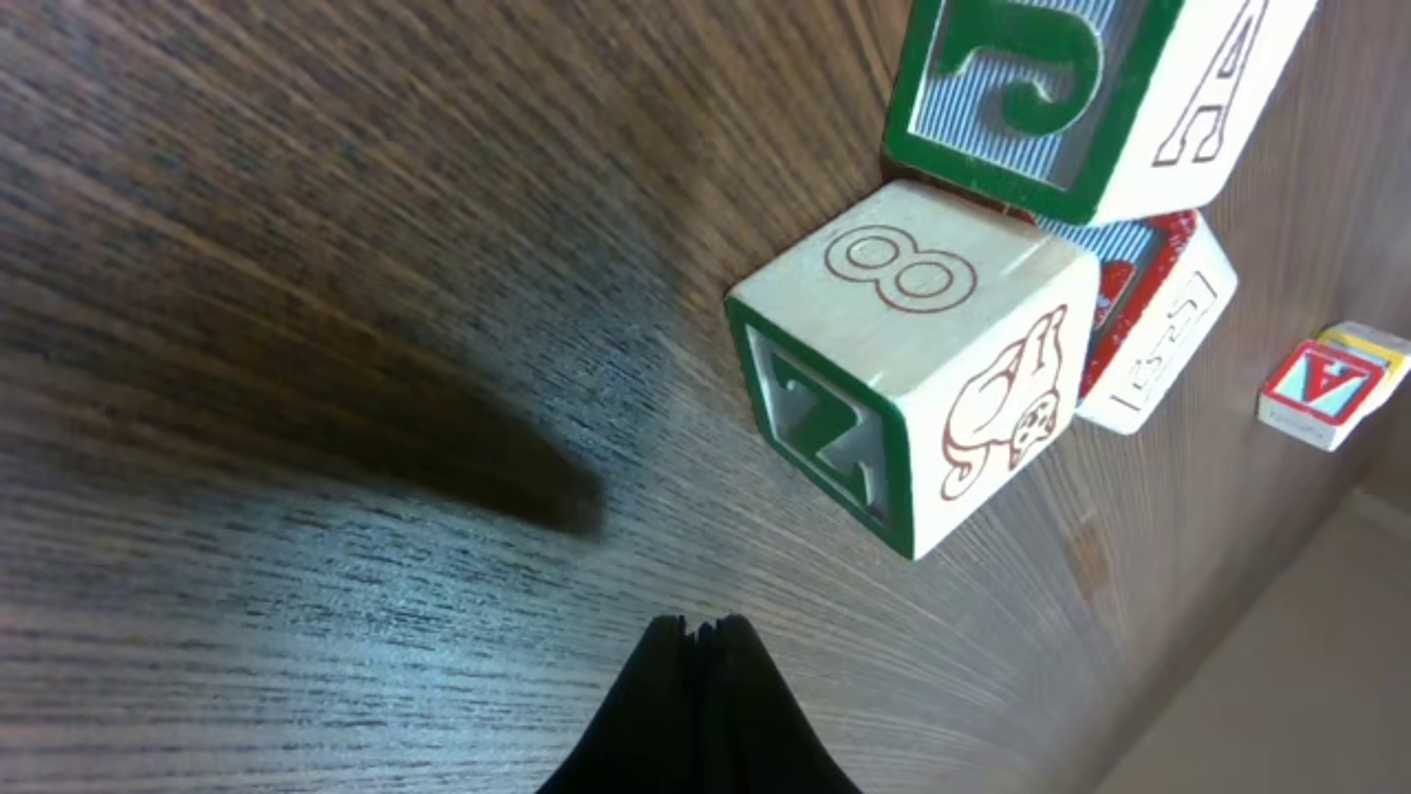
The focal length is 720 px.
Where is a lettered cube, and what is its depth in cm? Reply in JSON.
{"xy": [913, 320], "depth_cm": 7.4}
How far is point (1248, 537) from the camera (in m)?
0.506
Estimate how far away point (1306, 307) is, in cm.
26.8
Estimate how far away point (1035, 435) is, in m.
0.089
